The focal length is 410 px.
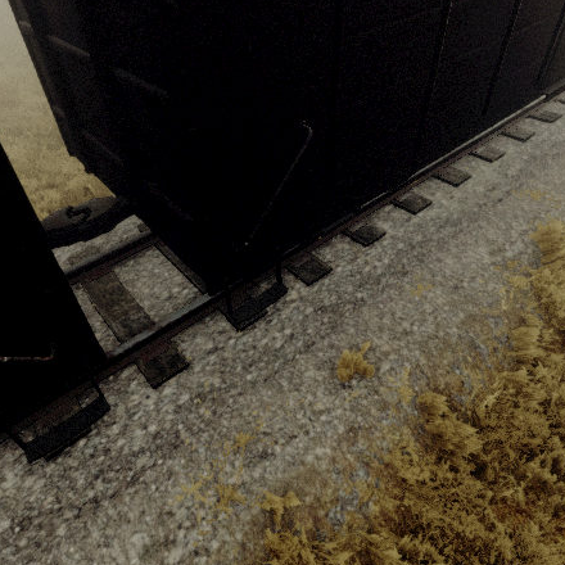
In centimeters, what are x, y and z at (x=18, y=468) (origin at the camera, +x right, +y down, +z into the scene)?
(-228, 158, 354)

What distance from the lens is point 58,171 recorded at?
7648 mm

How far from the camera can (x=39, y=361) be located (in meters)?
2.37

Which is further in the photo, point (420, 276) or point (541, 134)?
point (541, 134)

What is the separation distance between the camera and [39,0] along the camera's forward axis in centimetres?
323

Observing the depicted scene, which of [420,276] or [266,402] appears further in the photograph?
[420,276]

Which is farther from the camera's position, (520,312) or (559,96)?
(559,96)

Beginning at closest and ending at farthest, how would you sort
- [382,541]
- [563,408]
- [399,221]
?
[382,541] → [563,408] → [399,221]

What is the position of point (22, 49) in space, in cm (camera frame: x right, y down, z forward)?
(-999, -893, 1422)

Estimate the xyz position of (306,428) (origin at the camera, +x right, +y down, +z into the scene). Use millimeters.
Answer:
(197, 1312, 3951)

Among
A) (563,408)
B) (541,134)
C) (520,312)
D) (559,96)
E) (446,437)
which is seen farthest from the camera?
(559,96)

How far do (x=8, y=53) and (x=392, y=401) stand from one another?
18.3m

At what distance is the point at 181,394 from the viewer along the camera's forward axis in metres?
4.04

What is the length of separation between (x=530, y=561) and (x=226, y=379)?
2845 millimetres

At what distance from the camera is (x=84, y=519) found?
342cm

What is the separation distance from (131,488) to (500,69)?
5.61m

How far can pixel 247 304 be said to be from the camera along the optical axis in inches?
147

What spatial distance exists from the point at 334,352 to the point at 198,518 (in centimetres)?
199

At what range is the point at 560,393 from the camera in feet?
14.4

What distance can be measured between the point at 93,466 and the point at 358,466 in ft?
7.59

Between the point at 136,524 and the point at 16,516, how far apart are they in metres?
0.96

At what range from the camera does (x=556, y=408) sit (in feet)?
14.2

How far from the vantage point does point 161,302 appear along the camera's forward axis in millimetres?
4832
